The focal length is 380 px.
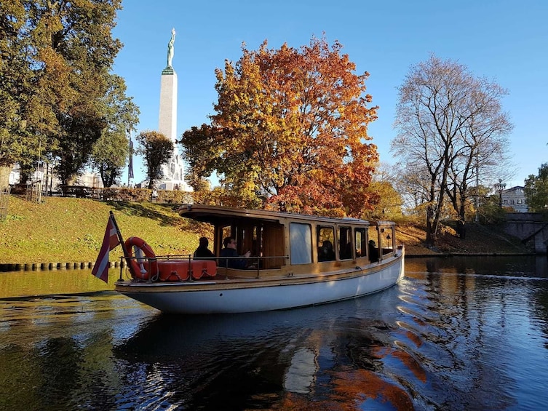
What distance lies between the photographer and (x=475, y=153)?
1500 inches

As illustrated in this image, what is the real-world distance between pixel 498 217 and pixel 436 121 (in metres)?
16.3

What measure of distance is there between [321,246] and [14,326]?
27.5 ft

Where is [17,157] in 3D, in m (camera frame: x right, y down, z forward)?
(-17.27, -3.23, 25.39)

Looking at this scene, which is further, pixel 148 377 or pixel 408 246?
pixel 408 246

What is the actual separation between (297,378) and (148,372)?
2.45 m

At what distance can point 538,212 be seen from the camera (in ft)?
150

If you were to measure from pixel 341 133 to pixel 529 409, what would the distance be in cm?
1580

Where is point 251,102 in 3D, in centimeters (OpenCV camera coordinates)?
(-108, -495, 1811)

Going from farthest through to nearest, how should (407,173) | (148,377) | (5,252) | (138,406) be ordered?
1. (407,173)
2. (5,252)
3. (148,377)
4. (138,406)

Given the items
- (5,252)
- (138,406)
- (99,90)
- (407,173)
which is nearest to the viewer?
(138,406)

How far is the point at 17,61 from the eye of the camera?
23.6 metres

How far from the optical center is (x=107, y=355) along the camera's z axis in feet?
22.8

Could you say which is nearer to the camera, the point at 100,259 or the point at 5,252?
the point at 100,259

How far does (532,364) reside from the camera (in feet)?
23.2

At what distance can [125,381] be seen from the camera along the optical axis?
19.2 feet

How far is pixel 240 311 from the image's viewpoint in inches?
395

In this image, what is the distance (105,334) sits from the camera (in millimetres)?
8148

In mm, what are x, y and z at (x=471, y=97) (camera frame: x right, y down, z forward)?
(18714, -10289, 35844)

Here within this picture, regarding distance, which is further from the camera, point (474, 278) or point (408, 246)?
point (408, 246)

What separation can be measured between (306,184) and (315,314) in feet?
29.2

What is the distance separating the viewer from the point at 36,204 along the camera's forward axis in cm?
2680

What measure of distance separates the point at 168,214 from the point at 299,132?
17.0 m
